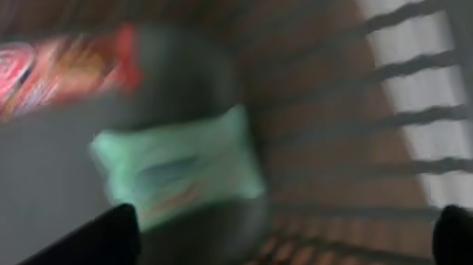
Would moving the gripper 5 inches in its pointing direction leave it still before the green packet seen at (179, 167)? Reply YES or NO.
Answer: YES
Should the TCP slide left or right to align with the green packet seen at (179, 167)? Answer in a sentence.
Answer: Relative to the end effector, the green packet seen at (179, 167) falls on the left.
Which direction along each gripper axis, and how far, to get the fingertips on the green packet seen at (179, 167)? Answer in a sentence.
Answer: The hand-frame displacement from the fingertips to the green packet seen at (179, 167) is 3.6 inches to the left, 5.4 inches down and 7.9 inches forward.
